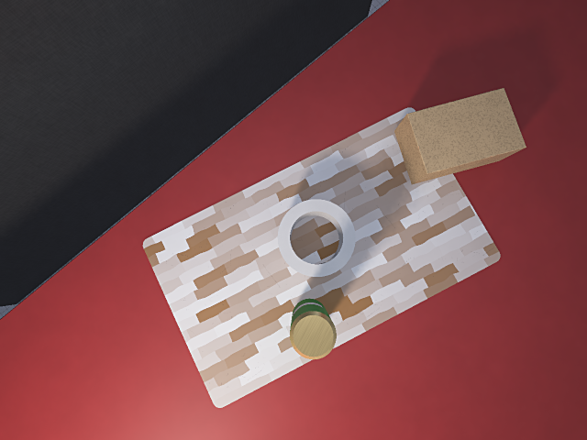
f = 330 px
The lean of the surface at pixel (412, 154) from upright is 0°.
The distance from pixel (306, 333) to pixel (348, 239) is 15.3 cm.
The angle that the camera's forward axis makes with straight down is 7°.
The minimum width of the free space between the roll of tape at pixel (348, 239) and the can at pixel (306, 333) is 3.5 cm.
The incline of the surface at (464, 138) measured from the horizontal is 0°.
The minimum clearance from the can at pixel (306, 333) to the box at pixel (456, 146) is 23.5 cm.
